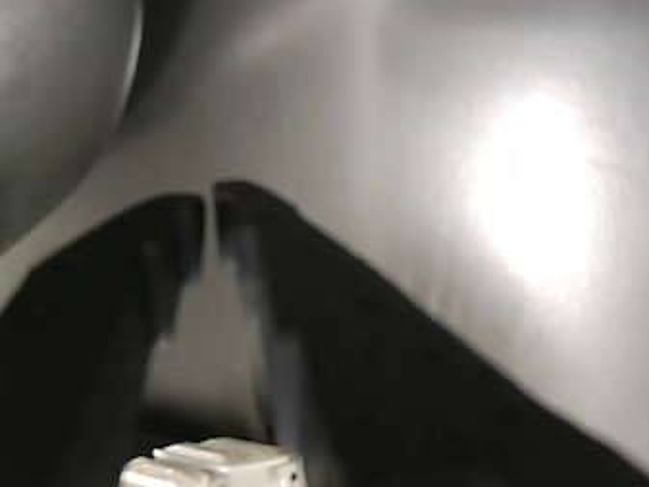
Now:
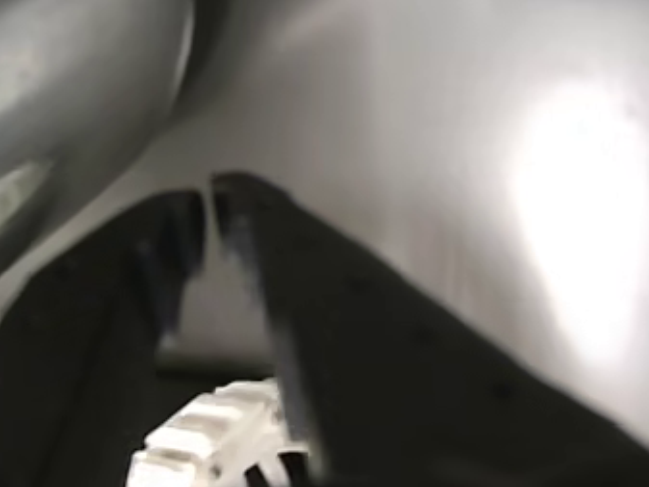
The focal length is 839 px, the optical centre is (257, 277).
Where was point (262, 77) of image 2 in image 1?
[224, 93]
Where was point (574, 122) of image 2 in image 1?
[602, 166]
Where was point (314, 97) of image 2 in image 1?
[286, 119]
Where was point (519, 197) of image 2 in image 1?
[526, 247]
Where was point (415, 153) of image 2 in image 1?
[404, 190]
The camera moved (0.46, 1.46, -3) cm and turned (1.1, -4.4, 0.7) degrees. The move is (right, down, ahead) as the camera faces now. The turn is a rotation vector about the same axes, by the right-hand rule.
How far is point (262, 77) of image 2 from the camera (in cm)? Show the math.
Same point in image 1: (224, 93)
Lens distortion: small
Corrected for the turn = (224, 93) rotated by (-1.1, 4.4, -0.7) degrees = (286, 110)
Parallax in y = 110 - 77 = 33 px
Pixels from centre = 110 - 277 = -167 px
Depth = (focal length · move down - pixels from centre · move ahead) / parallax = (839 · 1.46 - (-167) · (-3)) / 33 = (1224.94 - 501) / 33 = 723.94 / 33 = 21.9 cm
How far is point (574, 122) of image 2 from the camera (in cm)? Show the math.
Same point in image 1: (602, 166)
Lens distortion: too large to triangulate
Depth ≈ 16.1 cm
